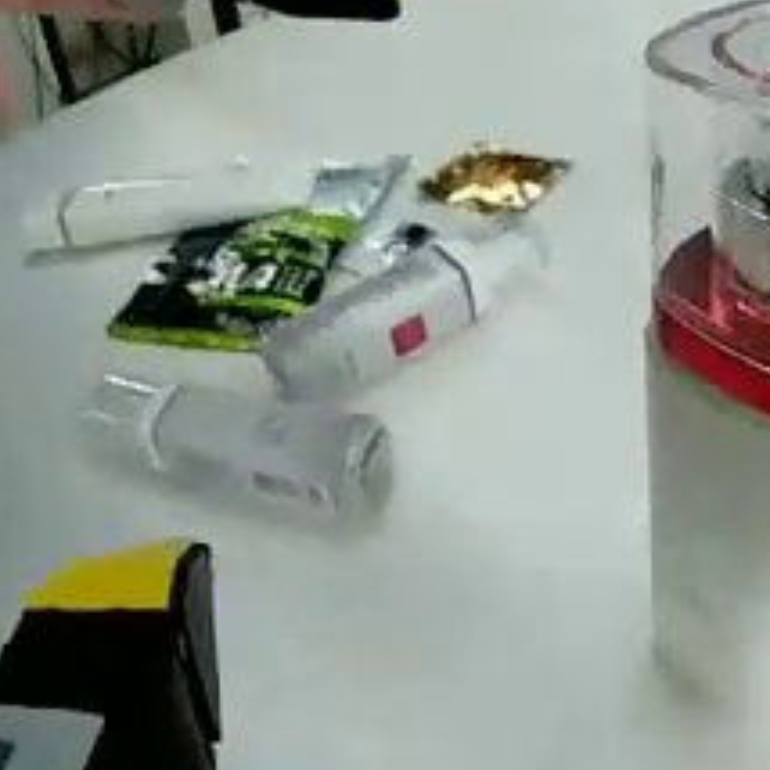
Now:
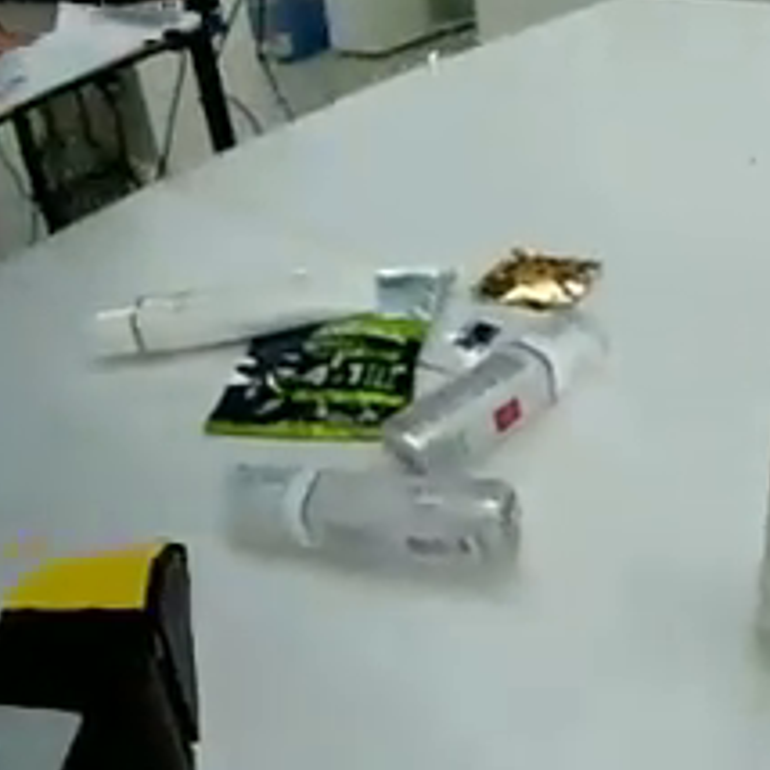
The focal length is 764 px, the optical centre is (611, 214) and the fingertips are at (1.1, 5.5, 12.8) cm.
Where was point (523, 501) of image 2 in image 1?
[399, 440]
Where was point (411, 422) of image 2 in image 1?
[294, 336]
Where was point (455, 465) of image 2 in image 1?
[333, 392]
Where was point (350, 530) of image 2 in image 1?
[199, 457]
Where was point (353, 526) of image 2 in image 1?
[202, 453]
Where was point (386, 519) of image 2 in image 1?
[235, 450]
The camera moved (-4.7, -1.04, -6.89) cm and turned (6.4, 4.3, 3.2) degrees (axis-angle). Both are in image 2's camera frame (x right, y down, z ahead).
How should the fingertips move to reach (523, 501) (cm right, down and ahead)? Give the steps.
Same point in image 1: (399, 440)
Lens distortion: significant, but it mostly cancels in the depth
With the camera's turn undone = (399, 440) rotated by (-6.4, -4.3, -3.2) degrees = (342, 557)
Shift in x = 342 - 523 = -181 px
Pixels from centre = 342 - 611 = -269 px
Depth = (focal length * move right - pixels from centre * move ahead) / shift = (764 * (-4.7) - (-269) * (-6.89)) / (-181) = (-3590.8 - 1853.41) / (-181) = -5444.21 / (-181) = 30.1 cm
Right of the camera ≈ -3.7 cm
Down from the camera ≈ 12.0 cm
Offset = (right, down, depth) - fingertips = (-3.7, 12.0, 30.1) - (1.1, 5.5, 12.8) = (-4.8, 6.5, 17.3) cm
Between the fingers? no
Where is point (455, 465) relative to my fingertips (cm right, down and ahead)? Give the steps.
Same point in image 1: (333, 392)
Lens distortion: significant, but it mostly cancels in the depth
With the camera's turn undone = (333, 392) rotated by (-6.4, -4.3, -3.2) degrees = (269, 510)
Shift in x = 269 - 455 = -186 px
Pixels from centre = 269 - 611 = -342 px
Depth = (focal length * move right - pixels from centre * move ahead) / shift = (764 * (-4.7) - (-342) * (-6.89)) / (-186) = (-3590.8 - 2356.38) / (-186) = -5947.18 / (-186) = 32.0 cm
Right of the camera ≈ -6.9 cm
Down from the camera ≈ 11.2 cm
Offset = (right, down, depth) - fingertips = (-6.9, 11.2, 32.0) - (1.1, 5.5, 12.8) = (-8.0, 5.7, 19.2) cm
Between the fingers? no
